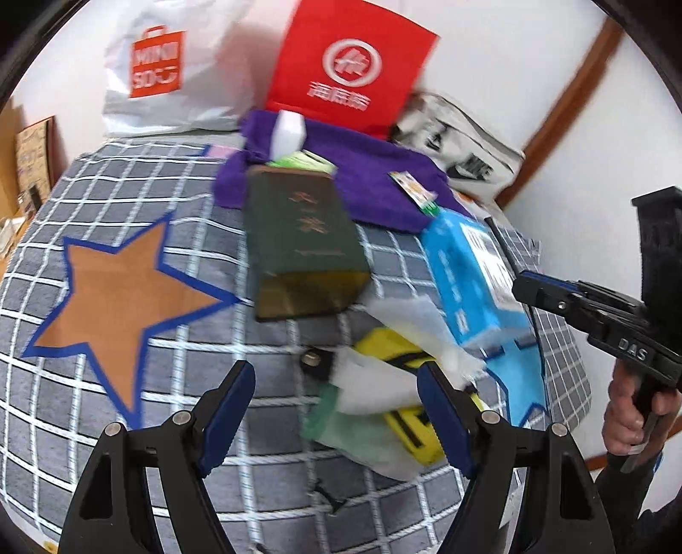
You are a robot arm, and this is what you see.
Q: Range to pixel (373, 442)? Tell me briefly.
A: It's roughly 0.159 m from the lens.
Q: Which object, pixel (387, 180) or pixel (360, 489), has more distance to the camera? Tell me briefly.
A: Probably pixel (387, 180).
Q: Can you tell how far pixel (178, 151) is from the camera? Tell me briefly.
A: 0.263 m.
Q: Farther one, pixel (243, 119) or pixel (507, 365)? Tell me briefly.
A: I'd go with pixel (243, 119).
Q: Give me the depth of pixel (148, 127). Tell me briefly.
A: It's 0.249 m away.
